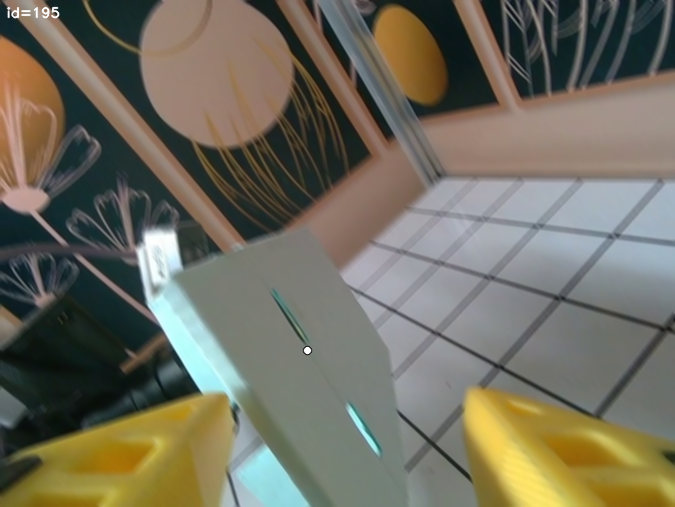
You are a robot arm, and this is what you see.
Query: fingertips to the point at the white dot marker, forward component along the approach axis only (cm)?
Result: 6.4
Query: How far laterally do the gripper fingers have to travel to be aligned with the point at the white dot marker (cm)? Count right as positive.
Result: -1.4
